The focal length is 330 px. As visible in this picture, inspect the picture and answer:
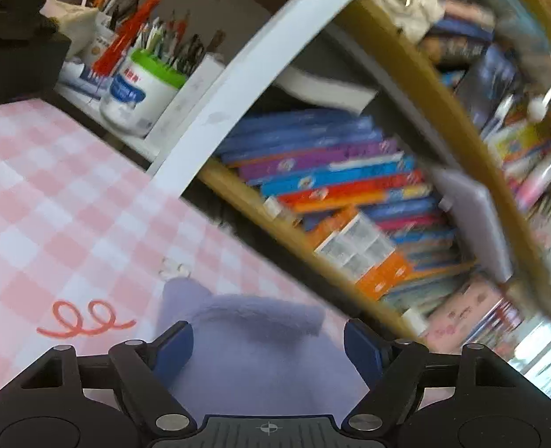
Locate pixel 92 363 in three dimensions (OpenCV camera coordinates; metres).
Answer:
(-0.052, 0.038, 0.076)

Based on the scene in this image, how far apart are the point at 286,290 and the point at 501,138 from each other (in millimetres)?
454

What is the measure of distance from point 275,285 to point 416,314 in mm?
310

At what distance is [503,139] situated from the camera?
464 mm

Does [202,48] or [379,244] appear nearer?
[379,244]

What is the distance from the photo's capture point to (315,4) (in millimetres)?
294

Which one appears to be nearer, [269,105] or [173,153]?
[173,153]

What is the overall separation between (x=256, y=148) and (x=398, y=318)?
36.0 cm

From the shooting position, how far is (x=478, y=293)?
0.507 m

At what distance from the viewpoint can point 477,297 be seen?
506 millimetres

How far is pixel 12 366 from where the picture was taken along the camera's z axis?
9.7 centimetres

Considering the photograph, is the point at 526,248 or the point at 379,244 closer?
the point at 379,244

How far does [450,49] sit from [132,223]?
1.580ft

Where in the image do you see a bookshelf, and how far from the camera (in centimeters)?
[336,188], 47.2 centimeters

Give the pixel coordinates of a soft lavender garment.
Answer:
(256, 338)

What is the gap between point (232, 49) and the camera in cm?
53.1

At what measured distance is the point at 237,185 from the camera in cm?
42.3

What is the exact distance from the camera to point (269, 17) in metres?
0.537

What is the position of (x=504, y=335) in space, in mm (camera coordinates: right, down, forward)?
(564, 260, 628)

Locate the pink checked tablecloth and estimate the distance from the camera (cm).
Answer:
(5, 188), 16.6 cm
